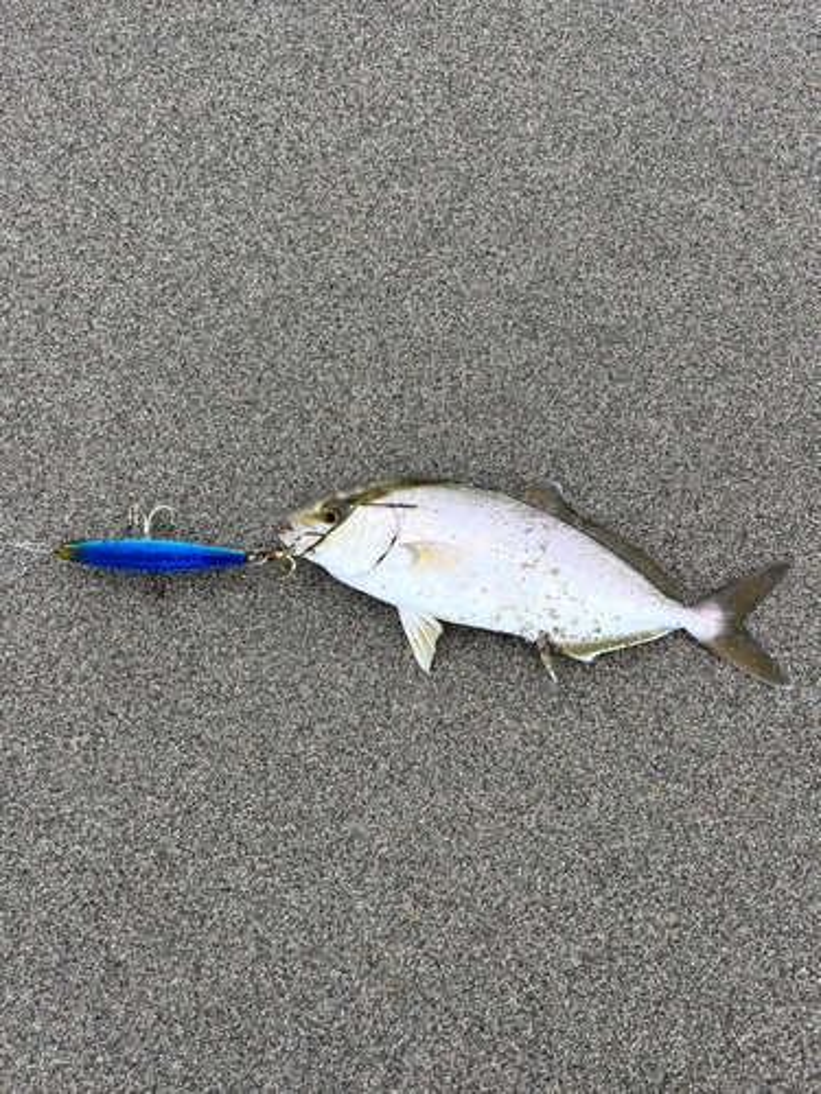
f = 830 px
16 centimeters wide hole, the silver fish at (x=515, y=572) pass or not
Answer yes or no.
yes
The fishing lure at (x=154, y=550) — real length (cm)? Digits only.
15.2
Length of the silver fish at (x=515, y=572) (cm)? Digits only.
28.6
